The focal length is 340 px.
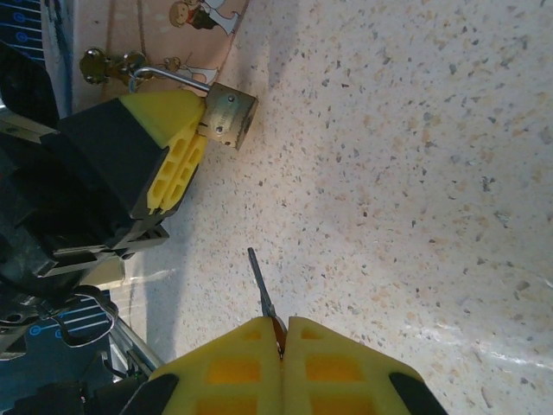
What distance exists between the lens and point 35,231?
143 millimetres

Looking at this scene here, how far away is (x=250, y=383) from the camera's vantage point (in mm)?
62

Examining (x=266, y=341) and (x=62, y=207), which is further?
(x=62, y=207)

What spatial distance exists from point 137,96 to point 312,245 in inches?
4.41

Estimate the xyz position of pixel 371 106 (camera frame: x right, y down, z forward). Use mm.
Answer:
(37, -41, 132)

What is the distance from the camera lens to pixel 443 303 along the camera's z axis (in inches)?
4.58

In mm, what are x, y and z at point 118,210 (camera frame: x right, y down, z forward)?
(-79, 0, 168)

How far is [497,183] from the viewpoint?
9.9cm

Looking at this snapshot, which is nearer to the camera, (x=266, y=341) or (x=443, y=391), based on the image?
(x=266, y=341)

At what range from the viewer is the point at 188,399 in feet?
0.189

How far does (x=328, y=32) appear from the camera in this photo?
0.478ft

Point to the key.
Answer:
[261,290]

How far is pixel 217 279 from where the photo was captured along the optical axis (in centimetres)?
26.0

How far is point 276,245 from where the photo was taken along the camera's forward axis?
0.193m

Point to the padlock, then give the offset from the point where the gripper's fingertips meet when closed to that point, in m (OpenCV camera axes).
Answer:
(230, 118), offset (-0.026, -0.083, 0.083)

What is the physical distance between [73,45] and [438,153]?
180 mm

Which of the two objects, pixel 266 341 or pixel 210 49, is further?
pixel 210 49

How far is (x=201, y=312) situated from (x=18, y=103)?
0.646 feet

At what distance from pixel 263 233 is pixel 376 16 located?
12.4 centimetres

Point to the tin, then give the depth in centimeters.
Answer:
(186, 30), 19.0 centimeters

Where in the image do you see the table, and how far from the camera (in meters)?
[415, 173], 0.120 meters
